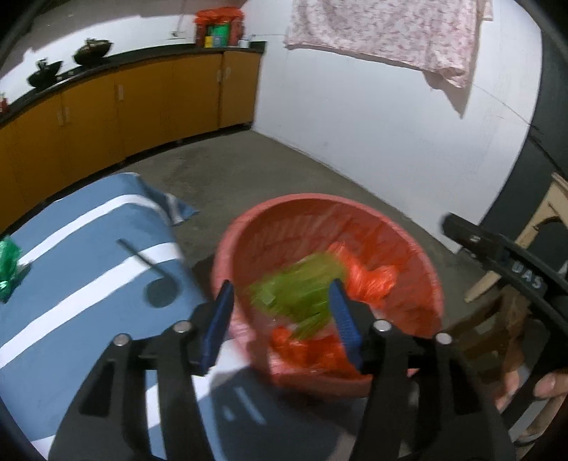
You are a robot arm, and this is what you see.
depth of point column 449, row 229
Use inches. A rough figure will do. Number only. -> 5
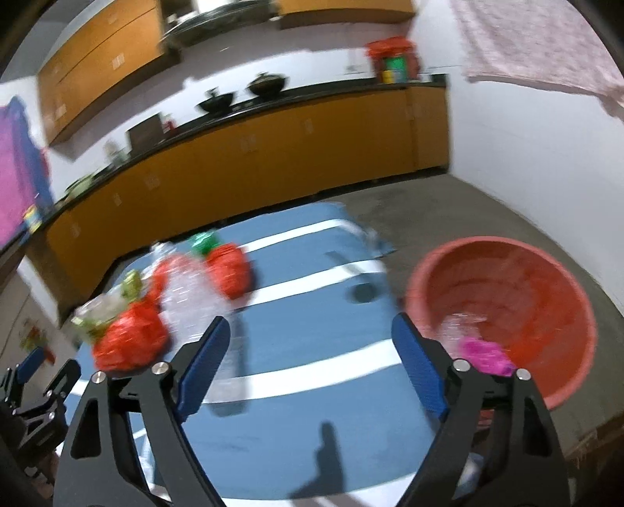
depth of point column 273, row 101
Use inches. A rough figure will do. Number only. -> 51
